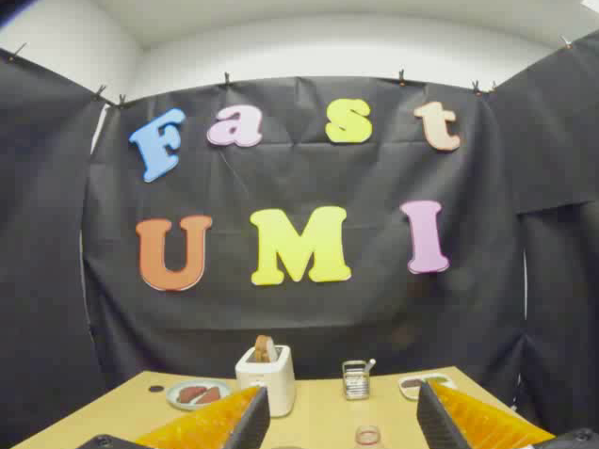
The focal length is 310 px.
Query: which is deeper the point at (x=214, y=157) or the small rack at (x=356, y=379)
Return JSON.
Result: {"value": "point at (x=214, y=157)"}
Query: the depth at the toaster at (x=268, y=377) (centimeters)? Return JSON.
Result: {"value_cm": 63}
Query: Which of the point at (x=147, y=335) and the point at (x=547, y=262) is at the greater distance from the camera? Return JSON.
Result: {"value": "point at (x=147, y=335)"}
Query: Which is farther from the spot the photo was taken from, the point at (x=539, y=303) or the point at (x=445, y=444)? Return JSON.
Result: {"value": "point at (x=539, y=303)"}
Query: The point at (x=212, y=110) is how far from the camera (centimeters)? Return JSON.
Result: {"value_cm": 129}
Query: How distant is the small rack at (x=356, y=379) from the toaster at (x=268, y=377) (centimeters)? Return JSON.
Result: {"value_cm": 25}
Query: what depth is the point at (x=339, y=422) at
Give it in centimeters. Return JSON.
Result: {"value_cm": 56}
